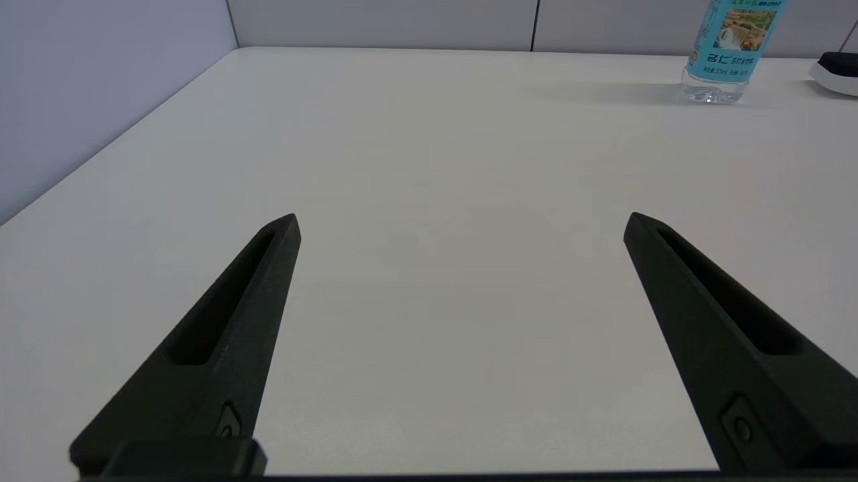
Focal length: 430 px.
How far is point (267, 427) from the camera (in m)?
0.185
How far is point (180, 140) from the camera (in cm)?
38.2
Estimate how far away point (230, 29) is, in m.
0.574
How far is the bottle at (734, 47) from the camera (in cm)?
41.0
